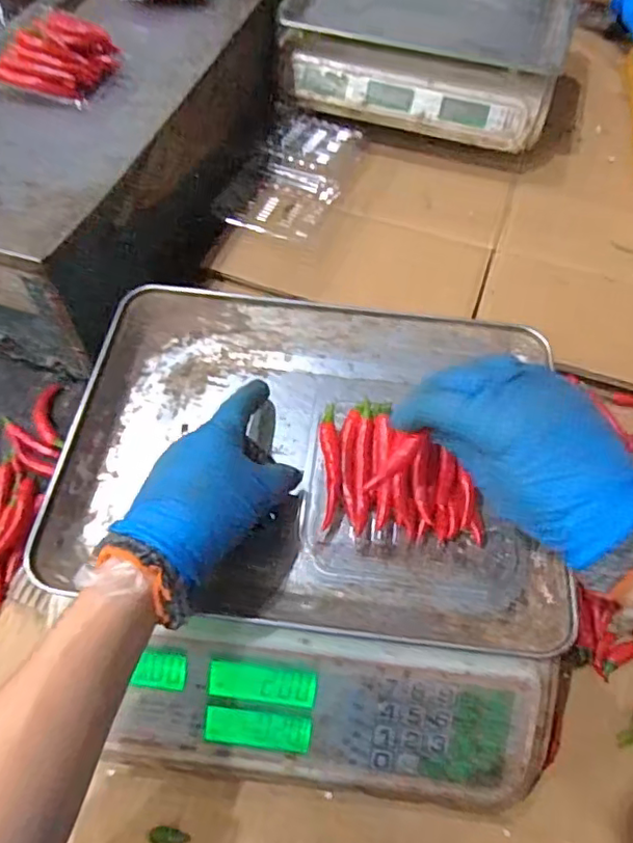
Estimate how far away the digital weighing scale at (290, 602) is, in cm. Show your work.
Opposite edges: (25, 578), (572, 578)
Real span ≈ 39.8 cm
Span in pixels = 572 - 25 = 547 px
Focal length ≈ 610 px
Distance = focal length * real span / span in pixels = 610 * 39.8 / 547 = 44.4 cm
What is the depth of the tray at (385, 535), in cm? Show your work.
Opposite edges: (302, 543), (529, 543)
Real span ≈ 14.7 cm
Span in pixels = 529 - 302 = 227 px
Distance = focal length * real span / span in pixels = 610 * 14.7 / 227 = 39.5 cm
